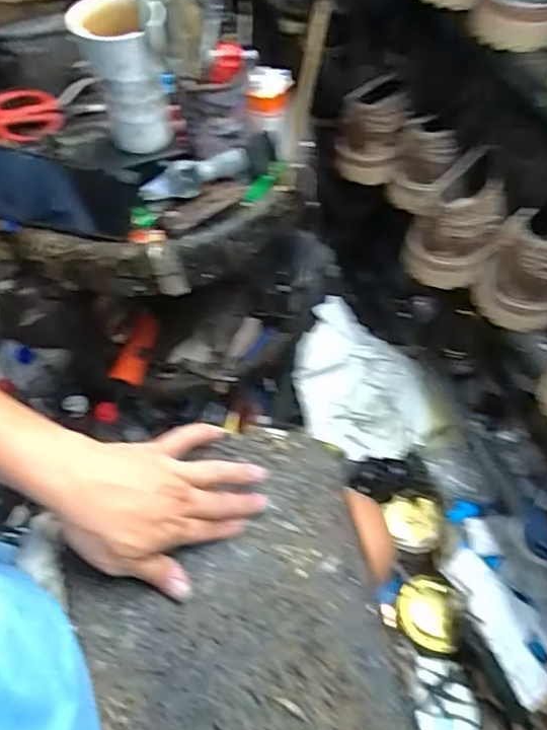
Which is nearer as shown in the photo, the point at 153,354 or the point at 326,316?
the point at 153,354

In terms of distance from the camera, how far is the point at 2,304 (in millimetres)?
1171

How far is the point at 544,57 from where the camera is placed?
1.628 ft

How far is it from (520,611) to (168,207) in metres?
0.693

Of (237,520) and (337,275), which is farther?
(337,275)

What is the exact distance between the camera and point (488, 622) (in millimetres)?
798

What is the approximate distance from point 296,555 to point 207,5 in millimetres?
575

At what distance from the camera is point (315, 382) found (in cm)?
94.4

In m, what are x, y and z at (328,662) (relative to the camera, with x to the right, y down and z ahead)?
(0.044, 0.235, 0.467)

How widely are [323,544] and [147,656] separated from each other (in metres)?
0.174

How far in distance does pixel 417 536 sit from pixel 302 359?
0.328 metres

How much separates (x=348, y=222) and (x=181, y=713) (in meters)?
0.862

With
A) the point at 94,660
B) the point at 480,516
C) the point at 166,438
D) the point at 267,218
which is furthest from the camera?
the point at 480,516

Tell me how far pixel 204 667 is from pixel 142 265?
405 mm

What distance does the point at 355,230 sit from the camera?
1073 mm

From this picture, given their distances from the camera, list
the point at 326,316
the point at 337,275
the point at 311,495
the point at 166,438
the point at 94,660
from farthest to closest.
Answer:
1. the point at 337,275
2. the point at 326,316
3. the point at 311,495
4. the point at 166,438
5. the point at 94,660

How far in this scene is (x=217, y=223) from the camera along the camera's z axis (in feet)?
2.145

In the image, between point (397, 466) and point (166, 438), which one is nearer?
point (166, 438)

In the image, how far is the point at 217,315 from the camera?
35.30 inches

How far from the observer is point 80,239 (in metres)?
0.654

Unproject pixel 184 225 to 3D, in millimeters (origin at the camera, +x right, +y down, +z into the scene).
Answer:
(-97, -152, 646)

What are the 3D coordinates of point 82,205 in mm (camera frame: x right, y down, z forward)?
(-358, -299, 1112)

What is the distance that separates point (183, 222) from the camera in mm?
649
